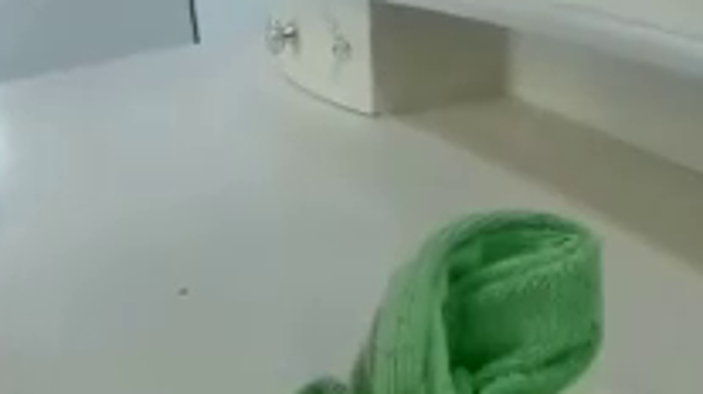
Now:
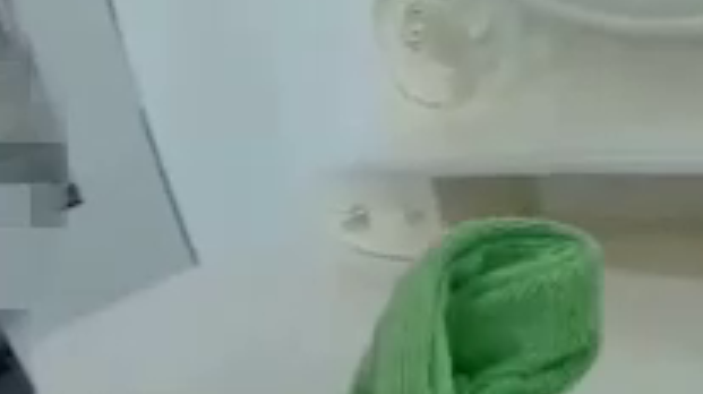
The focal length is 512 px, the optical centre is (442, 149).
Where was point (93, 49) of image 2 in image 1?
out of view
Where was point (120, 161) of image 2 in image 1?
out of view
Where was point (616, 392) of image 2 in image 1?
out of view
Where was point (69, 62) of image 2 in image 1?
out of view
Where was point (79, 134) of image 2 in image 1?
out of view
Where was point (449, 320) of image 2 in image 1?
on the gripper
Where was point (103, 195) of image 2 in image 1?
out of view
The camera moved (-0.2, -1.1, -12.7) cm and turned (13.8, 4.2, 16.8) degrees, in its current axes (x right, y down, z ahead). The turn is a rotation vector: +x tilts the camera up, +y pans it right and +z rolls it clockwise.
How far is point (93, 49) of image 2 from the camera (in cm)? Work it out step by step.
Same point in image 1: out of view, so can't triangulate
Depth ≈ 134.5 cm
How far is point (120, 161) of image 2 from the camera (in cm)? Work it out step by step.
Same point in image 1: out of view, so can't triangulate
Depth ≈ 138.2 cm
